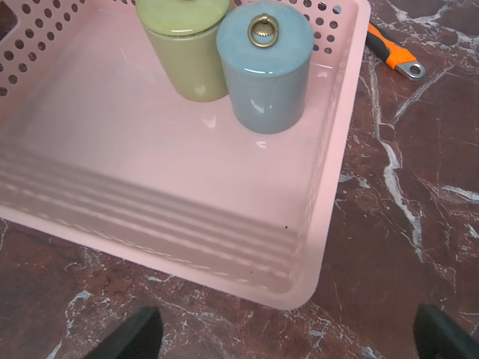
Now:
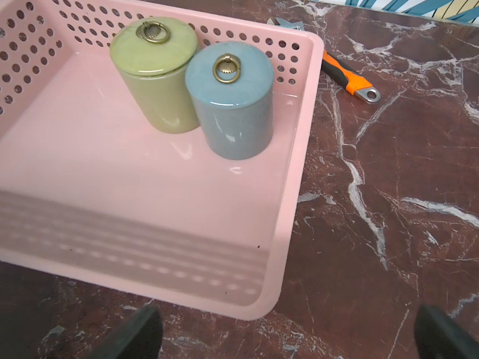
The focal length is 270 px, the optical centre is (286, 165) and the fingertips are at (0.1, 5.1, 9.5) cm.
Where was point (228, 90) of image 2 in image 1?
[264, 56]
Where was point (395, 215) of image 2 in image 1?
[434, 204]
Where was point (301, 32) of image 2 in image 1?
out of view
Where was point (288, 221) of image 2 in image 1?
[327, 206]
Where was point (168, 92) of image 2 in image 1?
[196, 55]
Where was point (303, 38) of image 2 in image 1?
[347, 1]
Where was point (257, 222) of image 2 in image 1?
[285, 201]
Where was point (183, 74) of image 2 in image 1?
[214, 36]
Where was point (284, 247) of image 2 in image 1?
[323, 235]
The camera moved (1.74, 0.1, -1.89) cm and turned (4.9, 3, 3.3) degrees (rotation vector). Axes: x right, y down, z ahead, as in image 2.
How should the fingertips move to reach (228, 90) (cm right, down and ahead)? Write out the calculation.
In image 1: (264, 56)
Lens distortion: small
Without the rotation = (264, 56) rotated by (-4.9, -3, -3.3) degrees = (245, 83)
Shift in x = 245 - 228 = 17 px
Pixels from centre = 245 - 286 = -41 px
Depth = (focal length * move right - pixels from centre * move ahead) / shift = (270 * 1.74 - (-41) * (-1.89)) / 17 = (469.8 - 77.49) / 17 = 392.31 / 17 = 23.1 cm
Right of the camera ≈ -5.0 cm
Down from the camera ≈ -6.0 cm
Offset = (right, down, depth) - fingertips = (-5.0, -6.0, 23.1) - (0.1, 5.1, 9.5) = (-5.1, -11.1, 13.6) cm
Between the fingers? no
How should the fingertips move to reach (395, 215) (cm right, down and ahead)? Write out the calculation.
In image 1: (434, 204)
Lens distortion: small
Without the rotation = (434, 204) rotated by (-4.9, -3, -3.3) degrees = (421, 218)
Shift in x = 421 - 395 = 26 px
Pixels from centre = 421 - 286 = 135 px
Depth = (focal length * move right - pixels from centre * move ahead) / shift = (270 * 1.74 - 135 * (-1.89)) / 26 = (469.8 - (-255.15)) / 26 = 724.95 / 26 = 27.9 cm
Right of the camera ≈ 11.3 cm
Down from the camera ≈ 4.8 cm
Offset = (right, down, depth) - fingertips = (11.3, 4.8, 27.9) - (0.1, 5.1, 9.5) = (11.2, -0.3, 18.4) cm
Between the fingers? no
